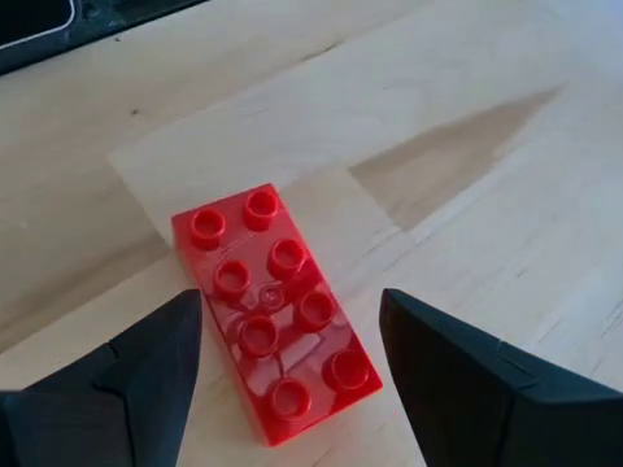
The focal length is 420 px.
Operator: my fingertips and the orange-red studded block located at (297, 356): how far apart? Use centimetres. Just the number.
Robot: 1.3
